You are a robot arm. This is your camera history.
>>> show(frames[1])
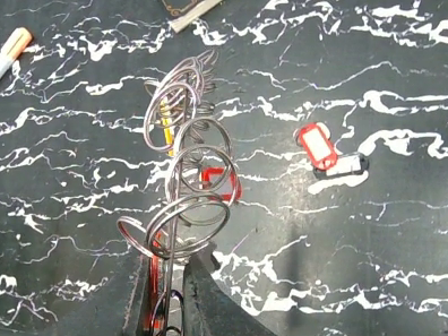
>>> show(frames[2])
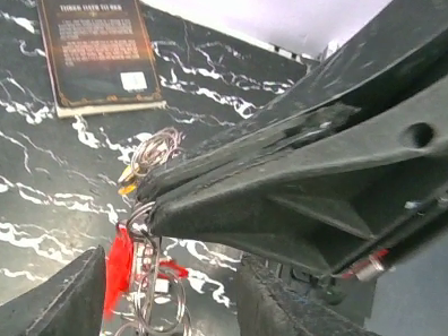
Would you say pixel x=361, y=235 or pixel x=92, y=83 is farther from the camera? Pixel x=92, y=83.
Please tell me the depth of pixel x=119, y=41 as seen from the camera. About 24in.
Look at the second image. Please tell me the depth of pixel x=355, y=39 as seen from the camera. About 6in.
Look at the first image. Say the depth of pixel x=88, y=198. About 20in.
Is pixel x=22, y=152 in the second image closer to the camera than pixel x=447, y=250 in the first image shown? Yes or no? No.
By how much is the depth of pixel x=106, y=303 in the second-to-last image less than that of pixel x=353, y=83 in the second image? 2in.
